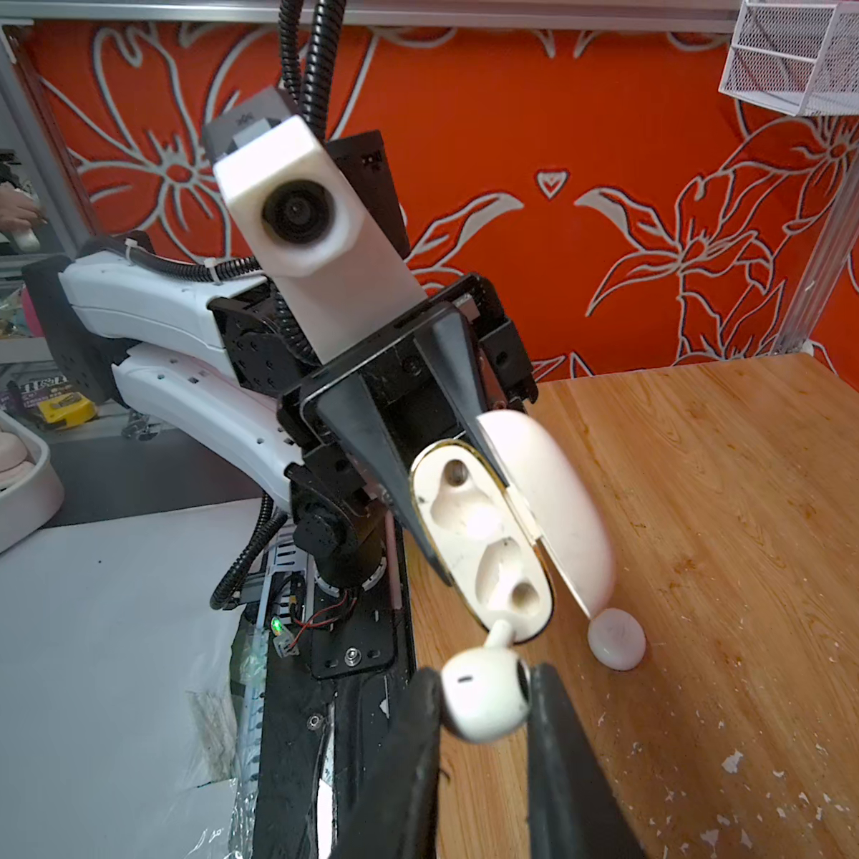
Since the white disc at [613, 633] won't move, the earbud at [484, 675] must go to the right in the image to meet it.
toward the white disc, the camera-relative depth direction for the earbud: farther
